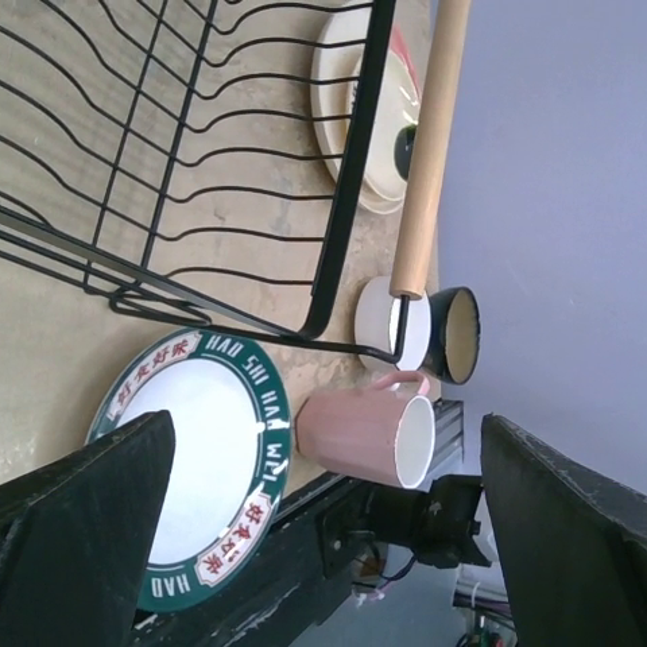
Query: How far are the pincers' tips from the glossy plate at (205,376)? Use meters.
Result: 0.30 metres
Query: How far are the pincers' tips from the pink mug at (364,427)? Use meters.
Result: 0.36 metres
